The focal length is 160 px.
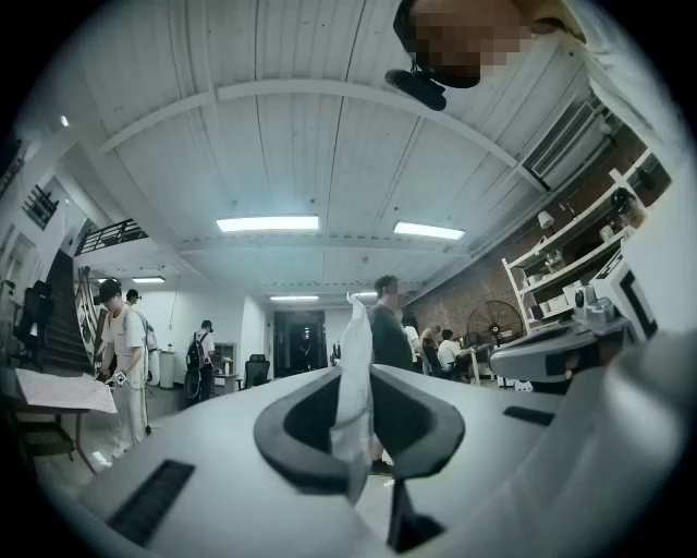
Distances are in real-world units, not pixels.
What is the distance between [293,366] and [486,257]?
5747mm

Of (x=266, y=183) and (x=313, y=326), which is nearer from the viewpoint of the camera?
(x=266, y=183)

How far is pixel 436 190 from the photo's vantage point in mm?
1860

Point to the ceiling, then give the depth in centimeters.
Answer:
(326,143), 127.5 centimeters

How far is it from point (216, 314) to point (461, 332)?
17.484 ft

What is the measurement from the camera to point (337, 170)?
156.0 centimetres

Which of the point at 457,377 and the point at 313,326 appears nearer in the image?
the point at 457,377

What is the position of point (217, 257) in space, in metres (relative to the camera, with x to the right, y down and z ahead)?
(-2.574, -0.432, 2.610)

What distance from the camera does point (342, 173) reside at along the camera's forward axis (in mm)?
1605

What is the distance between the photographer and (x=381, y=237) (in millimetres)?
2711

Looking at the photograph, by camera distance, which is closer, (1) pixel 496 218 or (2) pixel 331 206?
(2) pixel 331 206

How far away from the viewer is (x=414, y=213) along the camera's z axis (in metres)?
2.242

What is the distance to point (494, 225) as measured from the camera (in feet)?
8.155

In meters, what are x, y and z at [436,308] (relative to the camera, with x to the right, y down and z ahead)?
(2.325, 0.793, 4.193)

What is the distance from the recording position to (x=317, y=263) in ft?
10.806

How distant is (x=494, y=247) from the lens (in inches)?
99.74

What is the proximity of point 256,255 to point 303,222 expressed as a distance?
164.6 centimetres

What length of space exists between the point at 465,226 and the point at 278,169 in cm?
303.2
